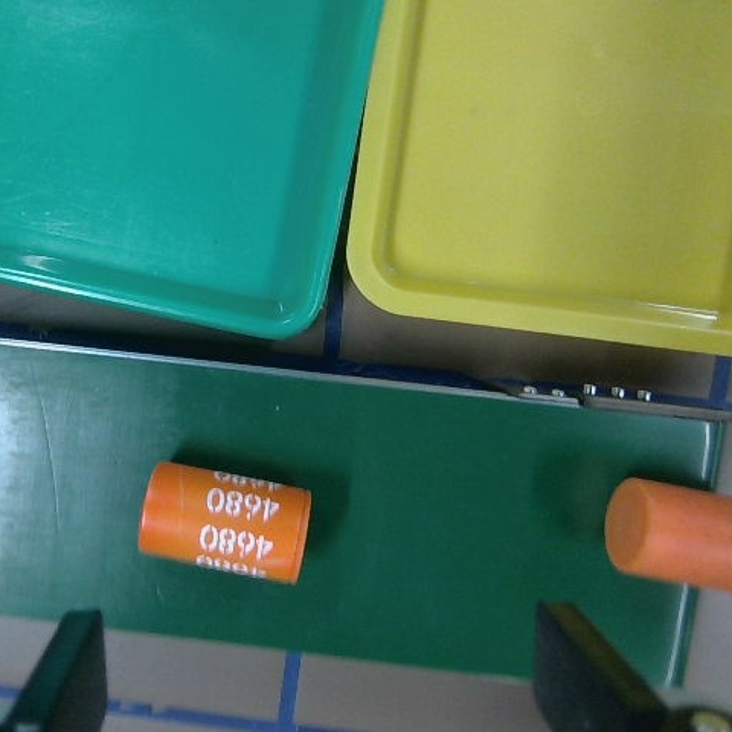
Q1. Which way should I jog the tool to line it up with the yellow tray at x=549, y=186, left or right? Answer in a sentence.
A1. Aligning the TCP with the yellow tray at x=549, y=186 requires a shift to the right.

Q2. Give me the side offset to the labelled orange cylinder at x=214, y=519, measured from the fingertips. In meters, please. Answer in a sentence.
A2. The left/right gap between the gripper fingers and the labelled orange cylinder at x=214, y=519 measures 0.036 m to the left.

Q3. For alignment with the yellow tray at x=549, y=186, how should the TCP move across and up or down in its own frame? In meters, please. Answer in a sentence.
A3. The in-plane displacement from the gripper axis to the yellow tray at x=549, y=186 amounts to 0.156 m to the right and 0.134 m up.

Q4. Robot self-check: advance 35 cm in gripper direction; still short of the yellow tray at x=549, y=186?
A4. nope

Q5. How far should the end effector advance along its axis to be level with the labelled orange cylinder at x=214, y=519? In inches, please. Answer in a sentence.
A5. The approach depth from the fingertips to the labelled orange cylinder at x=214, y=519 is about 7.4 in.

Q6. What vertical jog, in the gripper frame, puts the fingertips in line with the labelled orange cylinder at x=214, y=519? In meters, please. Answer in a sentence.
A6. The gripper's vertical error to the labelled orange cylinder at x=214, y=519, expressed in its own frame, is 0.039 m down.

